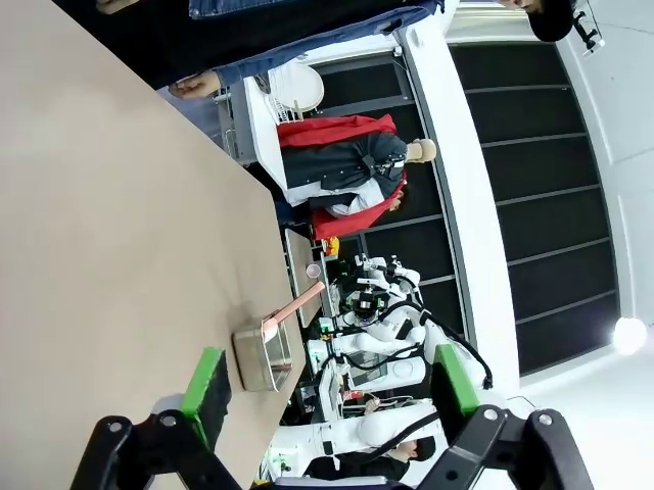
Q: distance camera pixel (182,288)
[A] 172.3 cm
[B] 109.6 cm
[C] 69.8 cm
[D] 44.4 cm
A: [D]
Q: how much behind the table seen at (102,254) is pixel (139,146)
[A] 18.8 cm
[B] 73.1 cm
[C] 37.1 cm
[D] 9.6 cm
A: [D]
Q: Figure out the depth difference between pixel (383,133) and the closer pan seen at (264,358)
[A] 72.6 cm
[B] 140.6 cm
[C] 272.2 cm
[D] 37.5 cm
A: [B]
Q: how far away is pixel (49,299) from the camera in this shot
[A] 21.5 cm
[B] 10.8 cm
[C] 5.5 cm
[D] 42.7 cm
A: [A]
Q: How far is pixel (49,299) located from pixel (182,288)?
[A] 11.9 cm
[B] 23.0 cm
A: [B]
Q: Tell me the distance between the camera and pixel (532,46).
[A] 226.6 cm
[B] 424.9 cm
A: [B]
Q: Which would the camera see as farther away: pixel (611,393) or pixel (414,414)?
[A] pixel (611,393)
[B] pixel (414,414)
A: [A]
